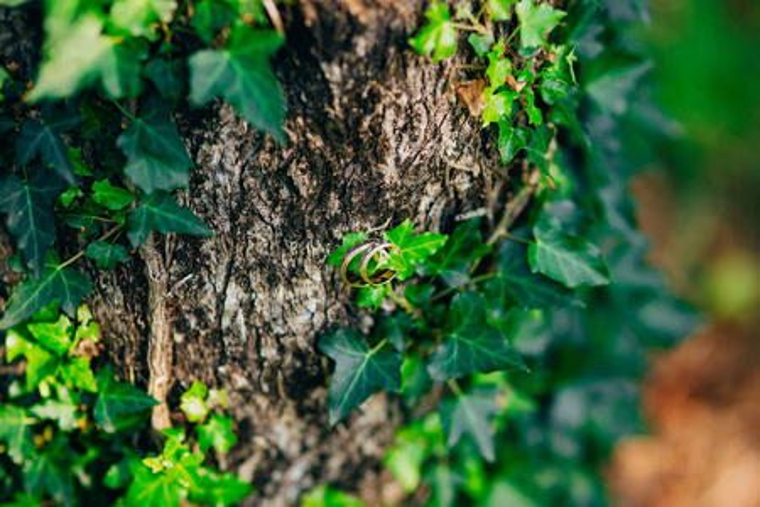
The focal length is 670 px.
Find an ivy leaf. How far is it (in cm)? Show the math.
Pixel: (86, 59)
Opposite edges: (44, 56), (139, 61)
Apparent size = √((139 − 44)² + (61 − 56)²) = 95 px
True size ≈ 3.5 cm
Distance = focal length × true size / apparent size = 670 × 3.5 / 95 = 24.7 cm
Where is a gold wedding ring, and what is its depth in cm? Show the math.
Pixel: (380, 272)
Opposite edges: (375, 286), (379, 242)
Apparent size = √((379 − 375)² + (286 − 242)²) = 44 px
True size ≈ 2.0 cm
Distance = focal length × true size / apparent size = 670 × 2.0 / 44 = 30.5 cm
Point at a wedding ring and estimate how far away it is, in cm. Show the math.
Pixel: (350, 257)
Opposite edges: (350, 284), (363, 240)
Apparent size = √((363 − 350)² + (284 − 240)²) = 46 px
True size ≈ 2.1 cm
Distance = focal length × true size / apparent size = 670 × 2.1 / 46 = 30.6 cm
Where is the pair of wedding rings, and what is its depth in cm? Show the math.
Pixel: (365, 261)
Opposite edges: (343, 279), (396, 245)
Apparent size = √((396 − 343)² + (279 − 245)²) = 63 px
True size ≈ 2.8 cm
Distance = focal length × true size / apparent size = 670 × 2.8 / 63 = 29.8 cm
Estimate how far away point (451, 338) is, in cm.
33.4
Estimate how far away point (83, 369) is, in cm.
33.6
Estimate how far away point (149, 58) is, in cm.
26.3
